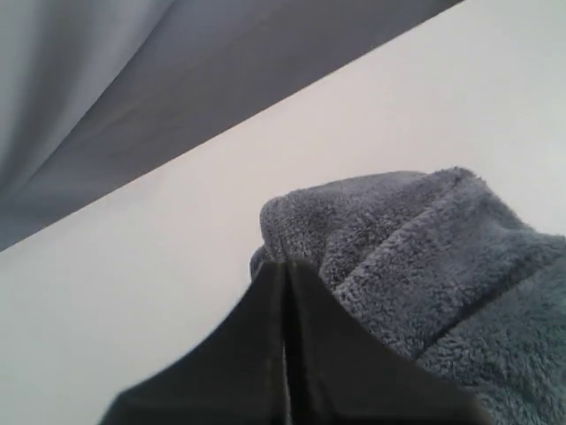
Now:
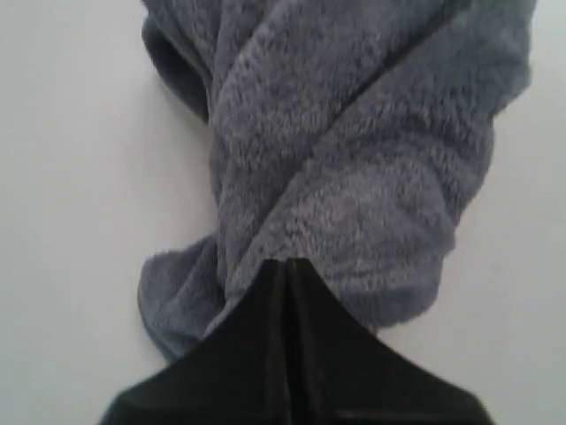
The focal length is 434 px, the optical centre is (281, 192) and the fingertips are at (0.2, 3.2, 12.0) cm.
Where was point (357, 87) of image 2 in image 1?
[438, 330]
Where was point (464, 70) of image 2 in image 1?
[534, 328]
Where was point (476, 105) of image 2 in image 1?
[549, 363]
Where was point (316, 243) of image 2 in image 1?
out of view
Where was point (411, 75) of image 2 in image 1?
[486, 326]
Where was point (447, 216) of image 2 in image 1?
out of view
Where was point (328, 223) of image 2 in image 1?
out of view
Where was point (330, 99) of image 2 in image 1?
[414, 337]
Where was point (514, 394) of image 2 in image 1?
out of view
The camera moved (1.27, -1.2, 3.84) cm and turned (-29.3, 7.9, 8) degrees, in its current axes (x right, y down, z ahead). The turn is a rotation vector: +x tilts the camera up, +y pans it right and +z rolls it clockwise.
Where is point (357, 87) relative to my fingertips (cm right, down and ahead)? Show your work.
Match in image 1: (438, 330)
Lens distortion: small, but the point shifts too little to triangulate reliably
Estimated depth ≈ 16.5 cm
Right of the camera = (x - centre x) × depth / focal length = (357 - 281) × 16.5 / 434 = 2.9 cm
Down from the camera = (y - centre y) × depth / focal length = (87 - 192) × 16.5 / 434 = -4.0 cm
Offset = (right, down, depth) - fingertips = (2.9, -4.0, 16.5) - (0.2, 3.2, 12.0) = (2.7, -7.2, 4.5) cm
Would the fingertips close on that exact spot? no
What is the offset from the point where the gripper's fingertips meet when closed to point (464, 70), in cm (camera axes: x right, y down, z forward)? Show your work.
Match in image 1: (534, 328)
Lens distortion: small
Without the rotation = (534, 328) rotated by (29.3, -7.9, -8) degrees = (457, 69)
Disparity in x = 457 - 464 = -7 px, too small to triangulate
Estimated depth ≈ 15.9 cm
Right of the camera = (x - centre x) × depth / focal length = (464 - 281) × 15.9 / 434 = 6.7 cm
Down from the camera = (y - centre y) × depth / focal length = (70 - 192) × 15.9 / 434 = -4.5 cm
Offset = (right, down, depth) - fingertips = (6.7, -4.5, 15.9) - (0.2, 3.2, 12.0) = (6.5, -7.7, 3.9) cm
Would the fingertips close on that exact spot? no
